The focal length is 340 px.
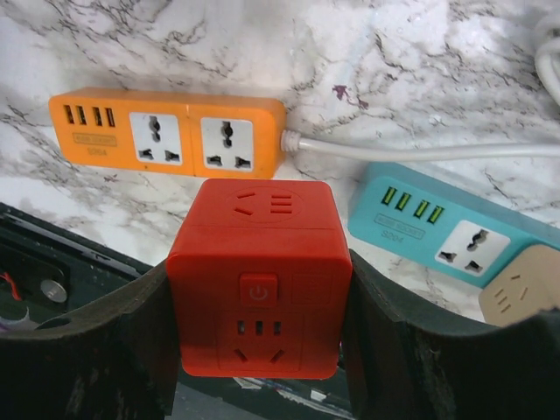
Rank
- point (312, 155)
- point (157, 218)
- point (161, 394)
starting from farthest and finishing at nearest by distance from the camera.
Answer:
point (157, 218)
point (312, 155)
point (161, 394)

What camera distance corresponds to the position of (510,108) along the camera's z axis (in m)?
0.204

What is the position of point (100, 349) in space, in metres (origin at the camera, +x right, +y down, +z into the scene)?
(-0.038, 0.029, 0.071)

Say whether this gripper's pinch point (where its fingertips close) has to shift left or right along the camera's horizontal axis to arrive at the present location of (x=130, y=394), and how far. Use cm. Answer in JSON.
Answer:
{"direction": "left", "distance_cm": 3.2}

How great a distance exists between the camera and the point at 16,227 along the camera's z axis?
0.340 meters

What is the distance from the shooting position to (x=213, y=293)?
0.111 metres

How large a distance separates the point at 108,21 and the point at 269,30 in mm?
111

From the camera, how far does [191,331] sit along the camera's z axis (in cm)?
11.7

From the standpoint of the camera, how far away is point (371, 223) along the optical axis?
224 mm

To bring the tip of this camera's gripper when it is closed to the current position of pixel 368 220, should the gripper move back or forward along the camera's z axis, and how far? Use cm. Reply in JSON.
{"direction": "forward", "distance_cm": 7.4}

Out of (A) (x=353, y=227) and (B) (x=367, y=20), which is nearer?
(B) (x=367, y=20)

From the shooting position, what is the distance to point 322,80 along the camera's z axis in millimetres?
218

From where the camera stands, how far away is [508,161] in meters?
0.218

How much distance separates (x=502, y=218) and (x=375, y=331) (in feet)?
0.551

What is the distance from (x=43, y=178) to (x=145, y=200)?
0.100 m

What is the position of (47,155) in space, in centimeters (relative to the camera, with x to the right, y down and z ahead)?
(-20.0, -4.9, 28.9)

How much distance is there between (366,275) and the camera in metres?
0.108

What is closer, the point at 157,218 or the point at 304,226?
the point at 304,226

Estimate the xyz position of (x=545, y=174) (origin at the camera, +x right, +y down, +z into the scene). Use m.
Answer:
(0.168, -0.024, 0.217)

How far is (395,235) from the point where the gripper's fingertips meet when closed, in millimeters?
110

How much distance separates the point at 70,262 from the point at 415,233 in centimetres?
33.0

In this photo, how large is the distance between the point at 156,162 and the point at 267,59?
101mm

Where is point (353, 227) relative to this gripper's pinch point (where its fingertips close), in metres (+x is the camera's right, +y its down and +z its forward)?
(0.053, -0.009, 0.079)

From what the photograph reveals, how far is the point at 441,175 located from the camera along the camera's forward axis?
23.0 cm

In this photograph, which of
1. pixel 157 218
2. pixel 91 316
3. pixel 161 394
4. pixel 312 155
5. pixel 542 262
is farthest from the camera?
pixel 157 218

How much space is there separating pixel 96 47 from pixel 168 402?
237mm
